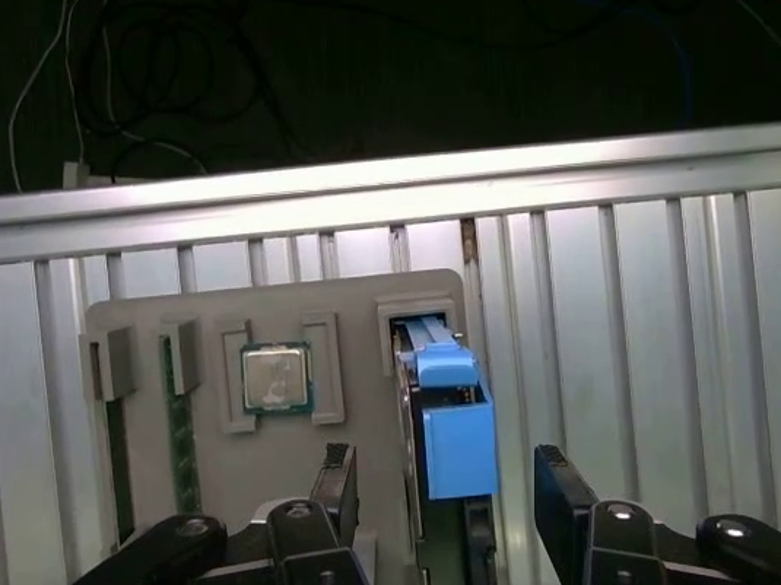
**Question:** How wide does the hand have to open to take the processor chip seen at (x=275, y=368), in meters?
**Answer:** 0.033 m

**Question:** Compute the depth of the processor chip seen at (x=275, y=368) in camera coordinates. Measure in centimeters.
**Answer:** 30.1 cm

